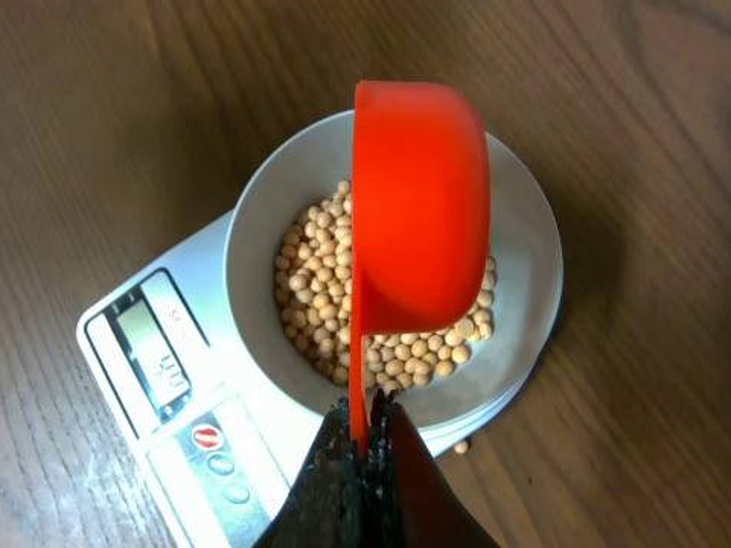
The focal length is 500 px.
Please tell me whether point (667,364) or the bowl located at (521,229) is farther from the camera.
Point (667,364).
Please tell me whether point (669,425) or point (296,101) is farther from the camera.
Point (296,101).
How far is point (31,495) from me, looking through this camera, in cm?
About 24.7 cm.
